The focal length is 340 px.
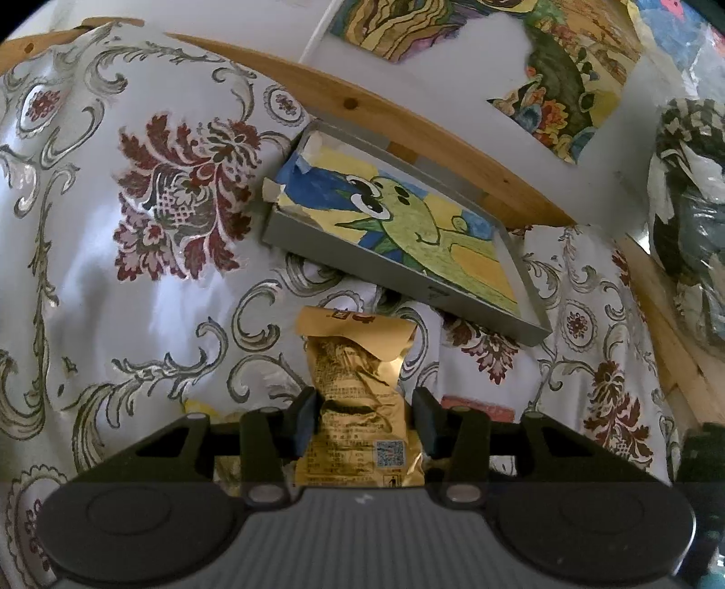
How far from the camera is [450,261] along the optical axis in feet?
1.374

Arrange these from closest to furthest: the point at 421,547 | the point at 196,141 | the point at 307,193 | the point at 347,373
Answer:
the point at 421,547 < the point at 347,373 < the point at 196,141 < the point at 307,193

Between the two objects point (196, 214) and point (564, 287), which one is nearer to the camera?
point (196, 214)

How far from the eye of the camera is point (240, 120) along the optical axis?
286 millimetres

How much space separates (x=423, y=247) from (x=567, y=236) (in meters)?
0.278

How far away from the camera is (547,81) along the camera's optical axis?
0.436 m

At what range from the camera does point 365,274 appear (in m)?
0.309

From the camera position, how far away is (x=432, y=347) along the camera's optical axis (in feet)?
1.046

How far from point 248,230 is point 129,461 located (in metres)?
0.264

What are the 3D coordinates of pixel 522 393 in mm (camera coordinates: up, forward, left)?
(-94, 357, -184)

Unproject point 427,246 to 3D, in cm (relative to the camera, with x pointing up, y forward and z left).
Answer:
(8.6, 41.3, -7.7)

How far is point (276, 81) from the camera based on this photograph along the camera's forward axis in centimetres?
37.7

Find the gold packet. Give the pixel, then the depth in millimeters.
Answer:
(363, 407), 141 millimeters

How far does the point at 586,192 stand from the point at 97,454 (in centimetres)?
86.5

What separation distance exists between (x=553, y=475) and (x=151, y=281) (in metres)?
0.256

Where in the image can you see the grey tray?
(393,277)

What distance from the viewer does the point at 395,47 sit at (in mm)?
407

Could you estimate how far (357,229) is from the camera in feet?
1.177

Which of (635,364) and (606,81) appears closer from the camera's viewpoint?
(635,364)
